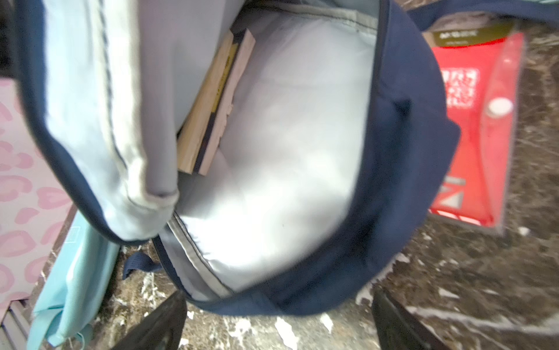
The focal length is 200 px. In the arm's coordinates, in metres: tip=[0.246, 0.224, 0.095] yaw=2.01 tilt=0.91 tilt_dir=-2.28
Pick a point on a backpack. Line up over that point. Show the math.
Backpack: at (272, 235)
Where the gripper would land: (327, 272)
Offset right in the image ≈ -0.020 m
Offset up in the image ≈ 0.025 m
Image right, in the arm's axes = (cos(yaw), sin(yaw)) = (cos(2.01), sin(2.01)) = (-0.425, 0.905)
Image up, in the arm's axes = (-sin(yaw), cos(yaw)) = (-0.905, -0.425)
Move = offset right × image right + offset up × image up = -0.020 × (-0.425, 0.905) + 0.025 × (-0.905, -0.425) = (-0.014, -0.029) m
Target = tip + move = (0.246, 0.224) + (-0.014, -0.029) = (0.232, 0.195) m
Length of the move = √((-0.014)² + (-0.029)²) = 0.032 m
Lined up before the move (within 0.02 m)? 0.032 ≥ 0.02, so no
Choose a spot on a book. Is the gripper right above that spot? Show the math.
Book: at (243, 40)
Where the gripper would land: (327, 272)
Offset right in the image ≈ -0.040 m
Offset up in the image ≈ 0.187 m
Image right, in the arm's axes = (cos(yaw), sin(yaw)) = (cos(2.01), sin(2.01)) = (-0.425, 0.905)
Image up, in the arm's axes = (-sin(yaw), cos(yaw)) = (-0.905, -0.425)
Move = offset right × image right + offset up × image up = -0.040 × (-0.425, 0.905) + 0.187 × (-0.905, -0.425) = (-0.152, -0.116) m
Target = tip + move = (0.246, 0.224) + (-0.152, -0.116) = (0.094, 0.108) m
Length of the move = √((-0.152)² + (-0.116)²) = 0.191 m
Lined up (within 0.02 m)? 0.191 ≥ 0.02, so no
